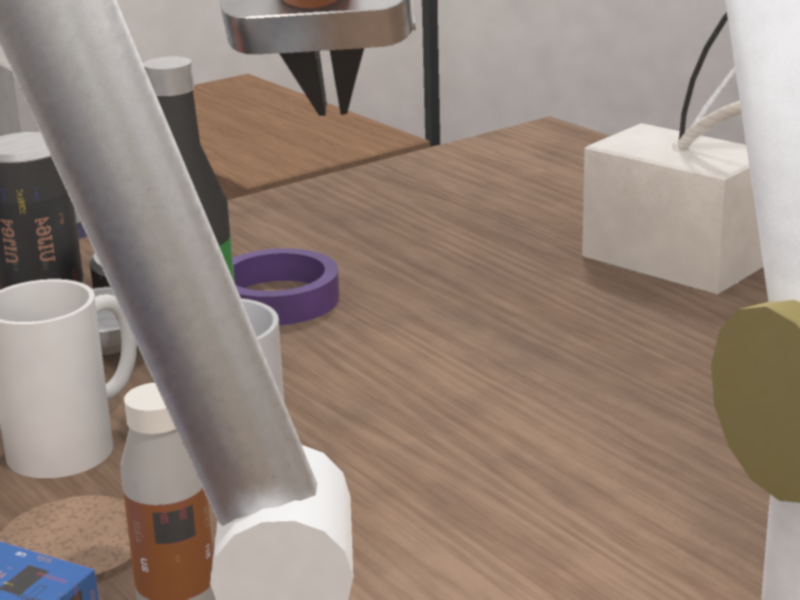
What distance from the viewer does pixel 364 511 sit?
847 mm

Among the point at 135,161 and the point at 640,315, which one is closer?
the point at 135,161

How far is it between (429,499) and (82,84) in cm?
41.8

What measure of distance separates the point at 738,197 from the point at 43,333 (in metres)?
0.534

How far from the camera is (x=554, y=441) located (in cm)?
91.6

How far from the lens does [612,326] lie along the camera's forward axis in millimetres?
1069

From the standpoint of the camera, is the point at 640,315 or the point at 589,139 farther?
the point at 589,139

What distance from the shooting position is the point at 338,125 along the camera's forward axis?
3.002m

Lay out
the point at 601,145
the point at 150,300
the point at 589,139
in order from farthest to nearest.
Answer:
the point at 589,139, the point at 601,145, the point at 150,300

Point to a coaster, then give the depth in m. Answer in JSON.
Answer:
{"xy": [76, 532], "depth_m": 0.829}

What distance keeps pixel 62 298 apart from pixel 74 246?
240 mm

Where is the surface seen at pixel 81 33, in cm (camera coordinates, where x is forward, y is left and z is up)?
(50.4, 11.1, 9.3)

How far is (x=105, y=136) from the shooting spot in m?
0.517

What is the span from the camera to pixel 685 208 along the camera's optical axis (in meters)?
1.107

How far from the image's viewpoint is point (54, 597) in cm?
72.9

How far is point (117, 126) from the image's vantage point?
20.38 inches

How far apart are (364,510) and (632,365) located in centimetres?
25.6

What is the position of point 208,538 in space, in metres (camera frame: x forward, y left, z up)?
(0.749, 0.099, -0.123)
